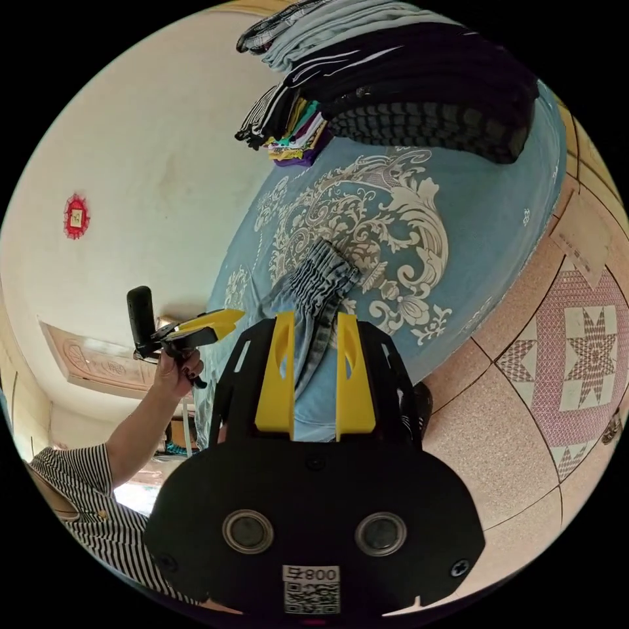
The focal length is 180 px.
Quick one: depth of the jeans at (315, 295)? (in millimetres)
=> 234 millimetres
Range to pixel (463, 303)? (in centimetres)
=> 17.0 centimetres
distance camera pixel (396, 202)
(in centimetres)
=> 19.2 centimetres
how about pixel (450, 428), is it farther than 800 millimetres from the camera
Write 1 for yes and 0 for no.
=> 0
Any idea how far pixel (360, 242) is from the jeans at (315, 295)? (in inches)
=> 3.8 inches
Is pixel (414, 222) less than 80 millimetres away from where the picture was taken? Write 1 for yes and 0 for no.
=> 0
